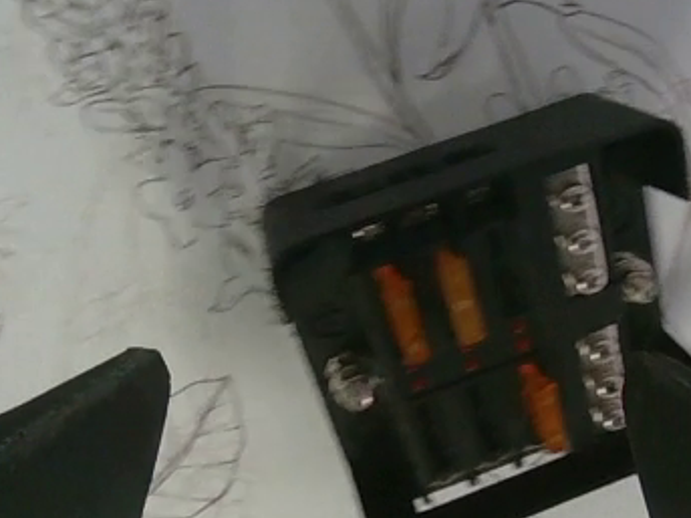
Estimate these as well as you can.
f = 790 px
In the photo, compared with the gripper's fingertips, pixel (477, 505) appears lower.
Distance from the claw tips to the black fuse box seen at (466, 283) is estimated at 2.8 cm.
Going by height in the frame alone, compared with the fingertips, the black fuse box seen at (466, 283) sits higher.
